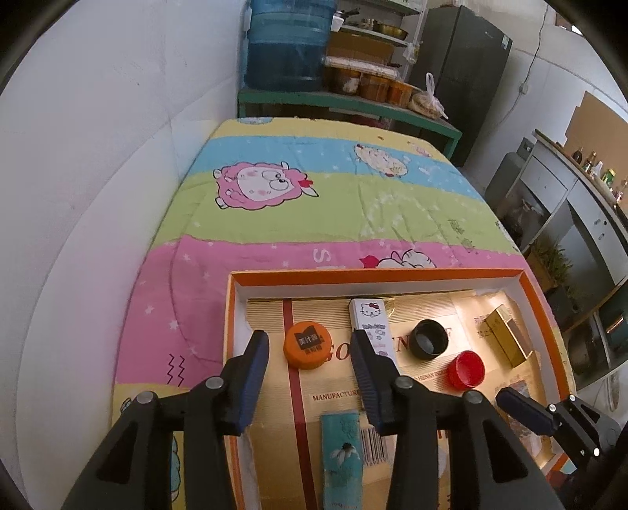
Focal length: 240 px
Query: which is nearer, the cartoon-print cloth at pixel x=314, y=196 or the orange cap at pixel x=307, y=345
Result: orange cap
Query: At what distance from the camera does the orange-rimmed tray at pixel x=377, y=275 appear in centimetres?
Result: 16.6
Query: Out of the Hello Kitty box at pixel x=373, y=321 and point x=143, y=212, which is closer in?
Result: Hello Kitty box at pixel x=373, y=321
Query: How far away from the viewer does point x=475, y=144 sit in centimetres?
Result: 157.8
